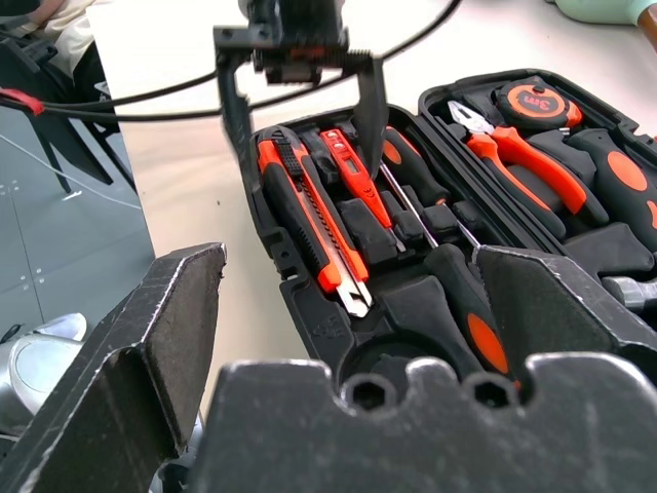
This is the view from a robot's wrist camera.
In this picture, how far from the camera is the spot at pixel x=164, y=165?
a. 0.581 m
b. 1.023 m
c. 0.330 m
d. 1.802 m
c. 0.330 m
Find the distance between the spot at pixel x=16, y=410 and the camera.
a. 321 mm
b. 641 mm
a. 321 mm
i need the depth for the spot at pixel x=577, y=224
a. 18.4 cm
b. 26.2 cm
b. 26.2 cm
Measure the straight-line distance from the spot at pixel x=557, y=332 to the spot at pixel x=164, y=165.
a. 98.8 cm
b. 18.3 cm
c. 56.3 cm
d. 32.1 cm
d. 32.1 cm
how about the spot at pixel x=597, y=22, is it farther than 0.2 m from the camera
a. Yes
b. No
a. Yes
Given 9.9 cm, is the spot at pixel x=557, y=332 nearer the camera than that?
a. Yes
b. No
a. Yes
